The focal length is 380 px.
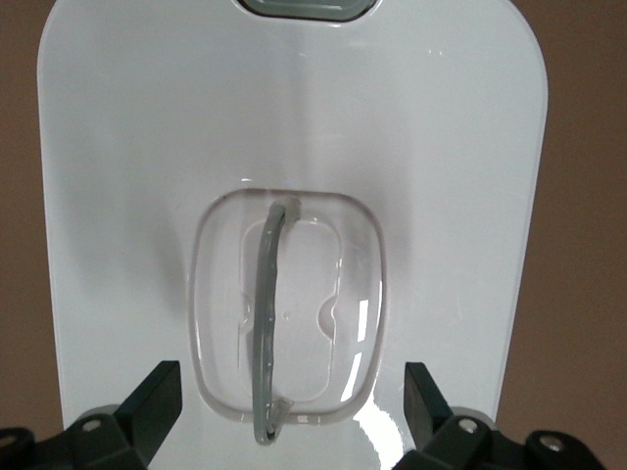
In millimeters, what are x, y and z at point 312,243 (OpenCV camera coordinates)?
(-2, 2, 181)

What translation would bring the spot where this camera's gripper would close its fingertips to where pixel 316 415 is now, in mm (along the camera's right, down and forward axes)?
(10, 32, 38)

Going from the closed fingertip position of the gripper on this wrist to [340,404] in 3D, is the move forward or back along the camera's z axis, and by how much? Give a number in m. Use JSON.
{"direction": "forward", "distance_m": 0.036}

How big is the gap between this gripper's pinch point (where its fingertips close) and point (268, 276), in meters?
0.05

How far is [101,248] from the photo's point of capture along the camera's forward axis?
18.0cm

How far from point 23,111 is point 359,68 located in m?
0.15

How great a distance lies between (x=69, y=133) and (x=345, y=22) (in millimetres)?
131

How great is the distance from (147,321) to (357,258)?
108 millimetres

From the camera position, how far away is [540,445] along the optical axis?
9.5cm

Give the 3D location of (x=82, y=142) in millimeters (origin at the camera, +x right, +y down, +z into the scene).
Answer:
(-105, -44, 170)

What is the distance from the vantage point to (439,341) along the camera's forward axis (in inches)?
7.63

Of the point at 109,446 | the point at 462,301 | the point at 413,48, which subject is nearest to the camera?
the point at 109,446

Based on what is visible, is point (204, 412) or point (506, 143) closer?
point (506, 143)

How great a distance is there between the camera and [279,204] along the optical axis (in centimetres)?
17.7

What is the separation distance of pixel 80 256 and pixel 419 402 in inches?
6.47

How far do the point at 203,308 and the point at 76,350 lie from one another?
7.0 cm

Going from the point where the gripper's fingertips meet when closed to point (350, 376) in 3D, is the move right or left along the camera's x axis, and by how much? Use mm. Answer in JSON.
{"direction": "right", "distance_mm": 28}

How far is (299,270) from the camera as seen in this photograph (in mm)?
184

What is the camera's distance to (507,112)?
17.1cm

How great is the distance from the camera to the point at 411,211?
18.0 cm

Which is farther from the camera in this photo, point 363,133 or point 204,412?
point 204,412

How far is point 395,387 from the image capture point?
199mm

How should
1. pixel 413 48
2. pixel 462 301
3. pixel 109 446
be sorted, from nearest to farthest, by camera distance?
pixel 109 446 < pixel 413 48 < pixel 462 301

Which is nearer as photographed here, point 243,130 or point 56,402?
point 243,130

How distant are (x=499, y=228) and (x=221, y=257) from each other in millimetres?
134

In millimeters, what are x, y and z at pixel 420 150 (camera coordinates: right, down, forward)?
(48, -41, 174)

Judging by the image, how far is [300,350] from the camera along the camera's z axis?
0.19 metres
